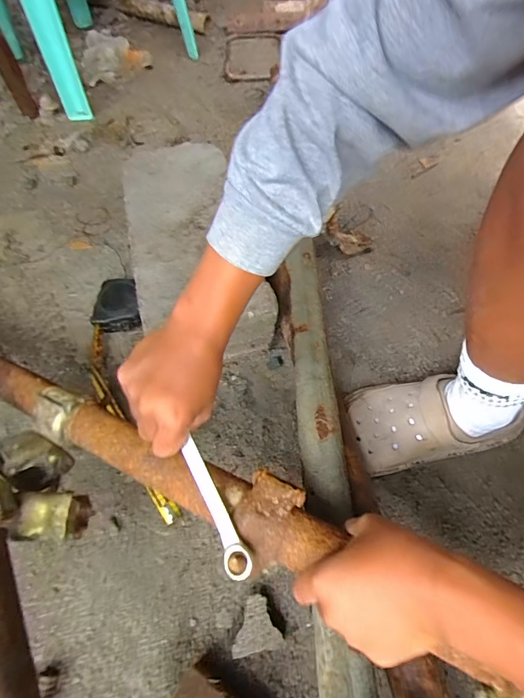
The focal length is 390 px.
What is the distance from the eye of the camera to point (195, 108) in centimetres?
98.5

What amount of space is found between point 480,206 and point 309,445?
63.3 cm

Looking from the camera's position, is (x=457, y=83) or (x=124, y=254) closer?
(x=457, y=83)

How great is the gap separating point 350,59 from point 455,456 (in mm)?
487

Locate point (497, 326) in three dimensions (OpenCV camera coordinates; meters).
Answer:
(0.179, -0.017, 0.299)

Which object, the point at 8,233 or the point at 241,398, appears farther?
the point at 8,233

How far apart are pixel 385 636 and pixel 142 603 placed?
31.9 cm

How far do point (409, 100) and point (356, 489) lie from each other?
0.361 meters

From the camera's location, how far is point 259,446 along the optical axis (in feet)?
1.825

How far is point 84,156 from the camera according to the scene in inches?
35.52

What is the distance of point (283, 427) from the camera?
569mm

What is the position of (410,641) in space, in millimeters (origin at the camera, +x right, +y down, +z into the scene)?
(100, 197, 265)

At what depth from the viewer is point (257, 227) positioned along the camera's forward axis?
293 mm

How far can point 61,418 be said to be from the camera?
0.422m

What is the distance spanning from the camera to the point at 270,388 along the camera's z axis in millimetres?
600

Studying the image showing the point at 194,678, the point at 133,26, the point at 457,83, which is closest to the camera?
the point at 457,83

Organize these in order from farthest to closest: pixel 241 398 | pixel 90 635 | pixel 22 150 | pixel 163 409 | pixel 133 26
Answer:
1. pixel 133 26
2. pixel 22 150
3. pixel 241 398
4. pixel 90 635
5. pixel 163 409

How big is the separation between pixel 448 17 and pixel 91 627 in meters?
0.624

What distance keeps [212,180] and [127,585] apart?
0.598 meters

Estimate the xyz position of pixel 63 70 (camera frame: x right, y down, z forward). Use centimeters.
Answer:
(-45.3, -63.5, 89.9)

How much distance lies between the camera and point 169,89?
102.5cm

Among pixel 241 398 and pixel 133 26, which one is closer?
pixel 241 398

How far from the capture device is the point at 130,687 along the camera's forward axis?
430mm
